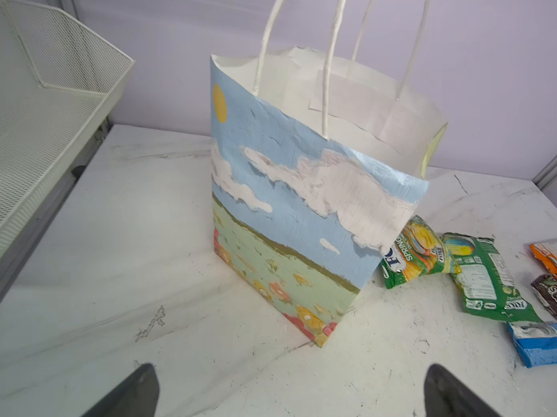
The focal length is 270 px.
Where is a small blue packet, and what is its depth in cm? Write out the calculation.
Position in the image: (545, 342)
Edges: (546, 322), (548, 364)
Apparent size = √((548 − 546)² + (364 − 322)²) = 42 px
Actual size ≈ 6.3 cm
Distance from the camera = focal length × actual size / apparent size = 270 × 6.3 / 42 = 40.5 cm
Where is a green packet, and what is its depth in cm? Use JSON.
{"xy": [494, 299], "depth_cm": 44.4}
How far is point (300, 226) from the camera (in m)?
0.260
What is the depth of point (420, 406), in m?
0.342
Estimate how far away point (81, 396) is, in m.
0.285
